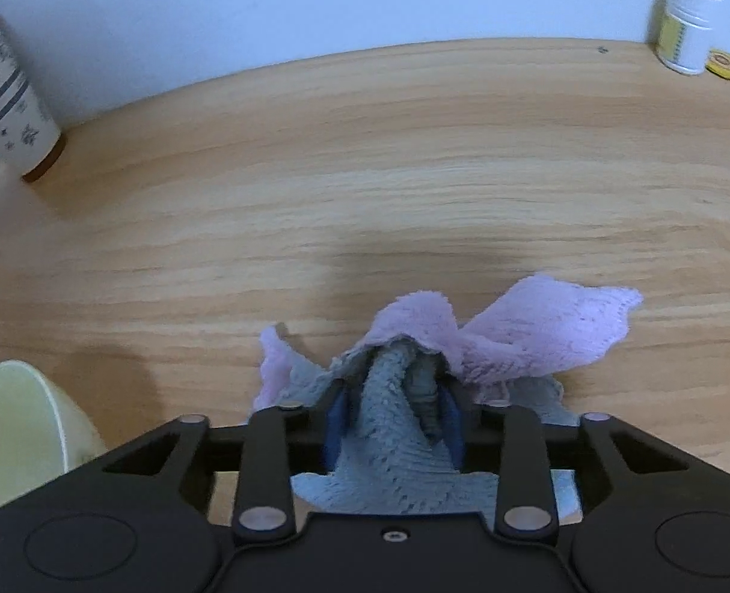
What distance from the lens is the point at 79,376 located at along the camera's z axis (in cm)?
21.0

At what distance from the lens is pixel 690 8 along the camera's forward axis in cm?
17.2

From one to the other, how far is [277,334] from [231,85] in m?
0.219

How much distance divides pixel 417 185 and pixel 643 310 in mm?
119

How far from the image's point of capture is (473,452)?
87mm

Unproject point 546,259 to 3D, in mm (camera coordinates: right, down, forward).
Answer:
(76, -15, 176)

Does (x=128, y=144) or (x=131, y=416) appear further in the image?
(x=128, y=144)

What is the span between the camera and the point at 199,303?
21.0 cm

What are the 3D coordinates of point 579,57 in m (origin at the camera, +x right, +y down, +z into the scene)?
(0.134, -0.153, 0.231)

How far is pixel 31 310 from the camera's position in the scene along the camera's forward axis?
24.8cm

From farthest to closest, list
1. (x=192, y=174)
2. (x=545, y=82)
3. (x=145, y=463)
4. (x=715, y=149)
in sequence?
(x=192, y=174) > (x=545, y=82) > (x=715, y=149) > (x=145, y=463)

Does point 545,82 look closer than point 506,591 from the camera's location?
No

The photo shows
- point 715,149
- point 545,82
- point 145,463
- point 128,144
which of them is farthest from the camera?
point 128,144

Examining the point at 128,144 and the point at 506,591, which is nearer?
the point at 506,591

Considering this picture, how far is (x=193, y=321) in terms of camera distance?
20.6cm

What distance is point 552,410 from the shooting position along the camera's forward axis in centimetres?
13.0

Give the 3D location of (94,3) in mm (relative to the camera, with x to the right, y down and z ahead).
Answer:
(-217, -223, 245)

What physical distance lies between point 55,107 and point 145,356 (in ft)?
1.054

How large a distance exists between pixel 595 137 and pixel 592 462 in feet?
0.617

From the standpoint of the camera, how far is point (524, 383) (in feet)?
0.438

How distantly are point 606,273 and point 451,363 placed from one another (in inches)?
3.59

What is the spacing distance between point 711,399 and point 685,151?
0.134 metres

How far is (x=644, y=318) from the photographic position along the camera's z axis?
15.3cm
